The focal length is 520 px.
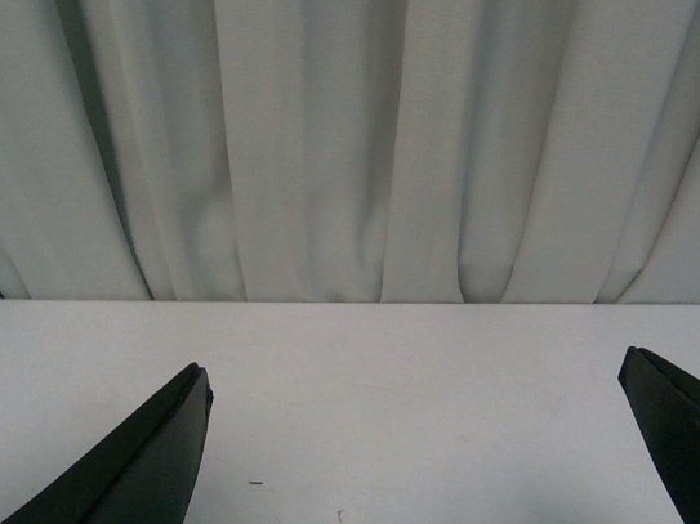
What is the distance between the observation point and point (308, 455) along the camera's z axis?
15.63 inches

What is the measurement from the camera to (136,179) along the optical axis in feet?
1.579

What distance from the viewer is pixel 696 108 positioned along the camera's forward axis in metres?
0.414

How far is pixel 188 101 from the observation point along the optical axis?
0.425 metres

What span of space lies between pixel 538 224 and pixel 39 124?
447 millimetres

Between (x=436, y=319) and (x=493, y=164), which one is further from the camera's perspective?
(x=436, y=319)

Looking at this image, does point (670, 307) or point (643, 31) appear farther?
point (670, 307)

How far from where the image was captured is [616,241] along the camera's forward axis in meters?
0.477

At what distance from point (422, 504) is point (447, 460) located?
0.043 meters

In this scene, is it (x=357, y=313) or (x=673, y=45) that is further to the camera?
(x=357, y=313)

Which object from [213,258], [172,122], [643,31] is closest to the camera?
[643,31]

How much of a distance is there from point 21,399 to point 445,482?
0.368 m

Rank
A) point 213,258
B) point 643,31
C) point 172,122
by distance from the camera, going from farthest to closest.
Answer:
point 213,258
point 172,122
point 643,31

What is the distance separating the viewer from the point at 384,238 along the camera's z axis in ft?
1.657

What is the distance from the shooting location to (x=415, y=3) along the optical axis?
358 mm

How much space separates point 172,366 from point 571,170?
0.397 m

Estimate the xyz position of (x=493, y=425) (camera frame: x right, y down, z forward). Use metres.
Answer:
(0.117, 0.133, 0.419)

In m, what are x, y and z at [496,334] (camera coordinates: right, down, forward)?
(0.147, 0.072, 0.513)

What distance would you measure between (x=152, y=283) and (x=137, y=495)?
51.8cm

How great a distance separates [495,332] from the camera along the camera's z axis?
51.4 cm

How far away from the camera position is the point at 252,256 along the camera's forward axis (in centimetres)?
51.6

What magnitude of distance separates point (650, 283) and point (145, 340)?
0.517 m

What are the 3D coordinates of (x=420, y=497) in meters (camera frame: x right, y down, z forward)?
(0.050, 0.168, 0.366)
